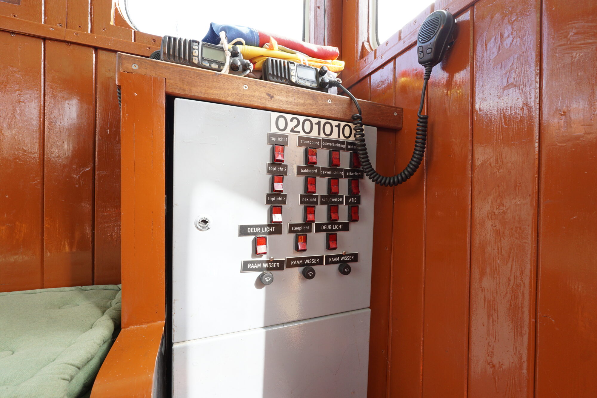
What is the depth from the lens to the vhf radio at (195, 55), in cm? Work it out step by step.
Edges: (155, 51), (252, 69)
True size parallel to the image plane ≈ 21.6 cm
Apparent size = sqrt((252 - 155)^2 + (69 - 51)^2) = 99 px
Focal length ≈ 250 px
Distance from the camera = focal length * true size / apparent size = 250 * 21.6 / 99 = 54.5 cm
